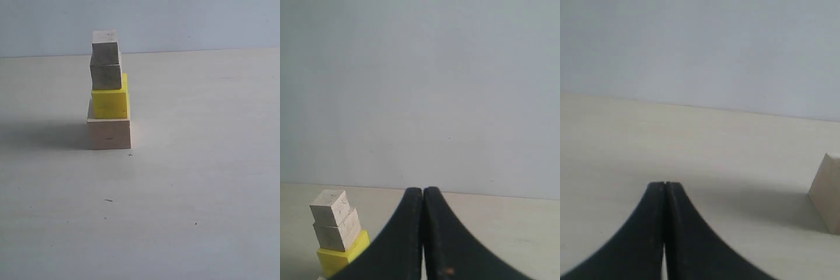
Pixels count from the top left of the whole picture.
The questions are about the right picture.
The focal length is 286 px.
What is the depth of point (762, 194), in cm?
42.9
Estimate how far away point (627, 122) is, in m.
0.587
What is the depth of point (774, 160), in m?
0.517
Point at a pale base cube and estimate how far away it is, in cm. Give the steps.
Location: (834, 195)
Edges: (830, 155), (830, 231)
Apparent size = 231 − 155 = 76 px
True size ≈ 9.9 cm
Distance = focal length × true size ÷ apparent size = 286 × 9.9 ÷ 76 = 37.3 cm
